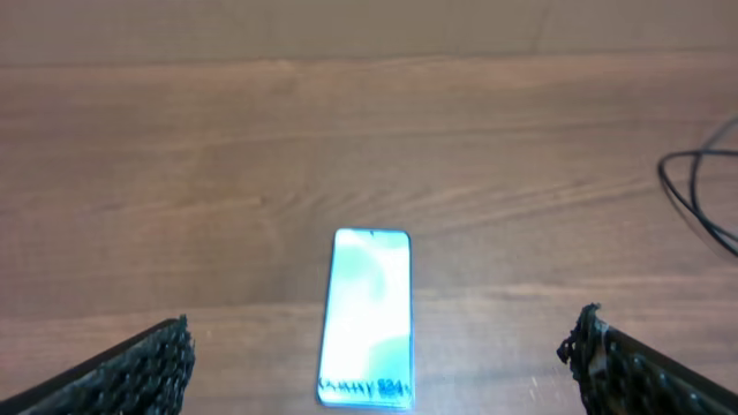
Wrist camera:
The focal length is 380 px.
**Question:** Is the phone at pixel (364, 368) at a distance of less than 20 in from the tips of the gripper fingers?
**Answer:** yes

